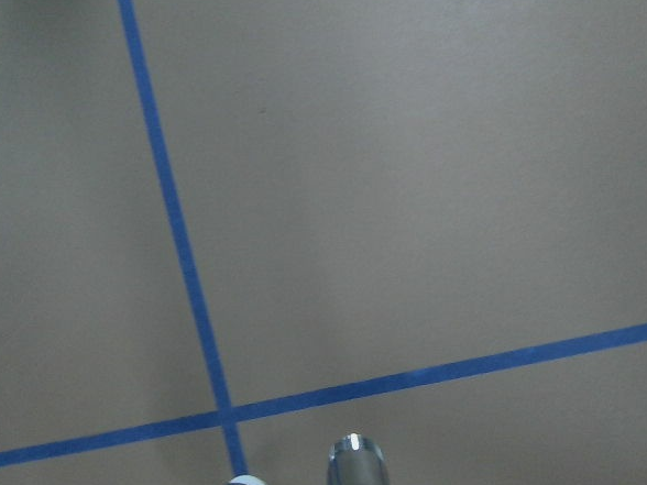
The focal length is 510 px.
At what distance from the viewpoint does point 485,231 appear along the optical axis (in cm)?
30.7

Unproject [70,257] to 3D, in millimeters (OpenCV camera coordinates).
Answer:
(-172, 11, 344)

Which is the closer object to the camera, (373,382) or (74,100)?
(373,382)

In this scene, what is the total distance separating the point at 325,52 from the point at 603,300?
226 mm

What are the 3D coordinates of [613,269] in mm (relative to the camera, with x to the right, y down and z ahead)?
(169, 16, 296)

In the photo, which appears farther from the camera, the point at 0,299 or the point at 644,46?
the point at 0,299

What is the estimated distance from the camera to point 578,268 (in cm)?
29.9

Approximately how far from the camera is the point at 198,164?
1.095 ft

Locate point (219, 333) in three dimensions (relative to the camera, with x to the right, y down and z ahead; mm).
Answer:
(-67, 59, 328)

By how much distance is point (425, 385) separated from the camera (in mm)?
309

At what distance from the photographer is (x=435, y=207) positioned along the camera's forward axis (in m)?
0.312

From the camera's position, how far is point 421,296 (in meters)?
0.311

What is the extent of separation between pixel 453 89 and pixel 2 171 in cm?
31.0

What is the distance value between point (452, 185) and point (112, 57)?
9.52 inches

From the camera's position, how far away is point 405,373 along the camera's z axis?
31.1cm

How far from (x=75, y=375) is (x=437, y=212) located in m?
0.263

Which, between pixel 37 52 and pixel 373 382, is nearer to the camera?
pixel 373 382

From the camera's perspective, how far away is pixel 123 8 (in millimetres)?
345

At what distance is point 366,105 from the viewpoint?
0.319 meters

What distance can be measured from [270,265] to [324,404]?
0.094 meters

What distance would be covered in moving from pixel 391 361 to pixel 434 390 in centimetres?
3.1
